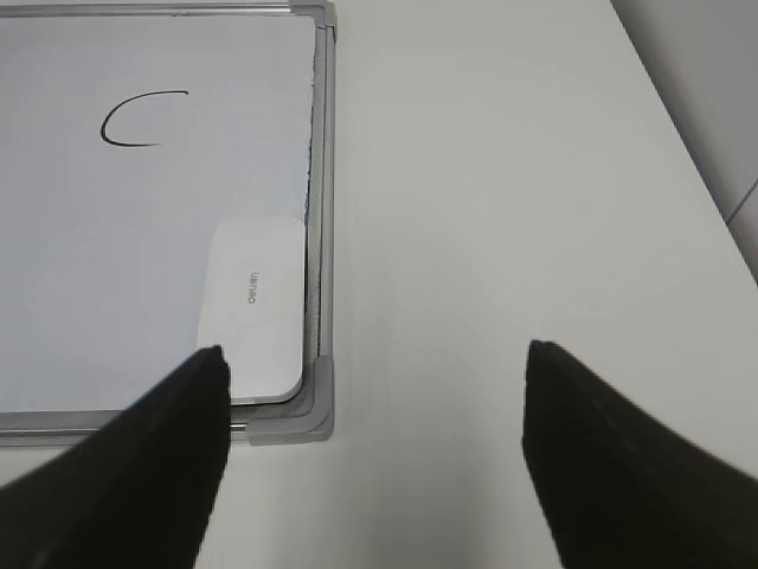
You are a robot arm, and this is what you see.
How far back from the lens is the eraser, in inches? 14.1 inches
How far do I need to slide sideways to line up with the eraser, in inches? left by 2.8 inches
